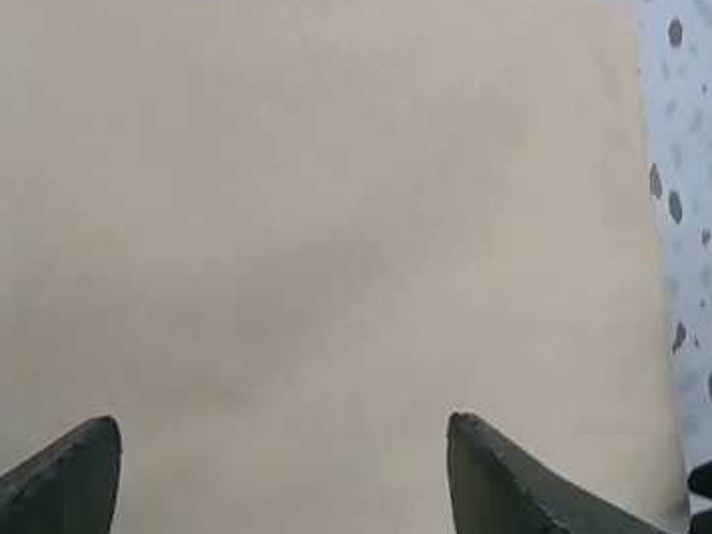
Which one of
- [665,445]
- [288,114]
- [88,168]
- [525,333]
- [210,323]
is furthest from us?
[665,445]

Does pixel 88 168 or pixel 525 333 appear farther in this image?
pixel 525 333

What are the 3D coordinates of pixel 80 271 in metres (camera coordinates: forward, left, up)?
(0.236, 0.085, -0.002)

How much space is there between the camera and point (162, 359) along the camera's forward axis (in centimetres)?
25.0

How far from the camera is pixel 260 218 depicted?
0.27 metres

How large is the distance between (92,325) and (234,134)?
81 mm

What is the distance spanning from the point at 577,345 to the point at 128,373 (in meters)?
0.19

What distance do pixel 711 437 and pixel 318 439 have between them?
12.65 inches

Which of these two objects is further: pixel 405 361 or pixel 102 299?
pixel 405 361

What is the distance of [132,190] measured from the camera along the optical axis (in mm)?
247

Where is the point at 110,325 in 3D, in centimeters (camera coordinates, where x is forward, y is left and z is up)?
(24.1, 7.7, -1.9)

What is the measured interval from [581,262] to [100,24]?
0.22 meters

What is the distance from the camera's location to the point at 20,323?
8.87 inches

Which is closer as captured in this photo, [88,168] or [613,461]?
[88,168]

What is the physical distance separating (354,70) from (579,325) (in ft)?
0.48

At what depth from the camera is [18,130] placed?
22.9cm

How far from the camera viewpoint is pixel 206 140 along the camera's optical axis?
0.863ft

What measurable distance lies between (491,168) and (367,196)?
60 millimetres

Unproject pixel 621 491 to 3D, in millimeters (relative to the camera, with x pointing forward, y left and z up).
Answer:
(340, -116, -99)

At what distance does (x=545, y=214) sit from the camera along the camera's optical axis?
33.5 centimetres

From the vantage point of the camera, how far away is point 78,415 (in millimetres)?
235

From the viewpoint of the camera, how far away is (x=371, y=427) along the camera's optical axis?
0.957ft

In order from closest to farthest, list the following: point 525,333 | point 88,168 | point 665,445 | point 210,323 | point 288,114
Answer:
point 88,168 → point 210,323 → point 288,114 → point 525,333 → point 665,445
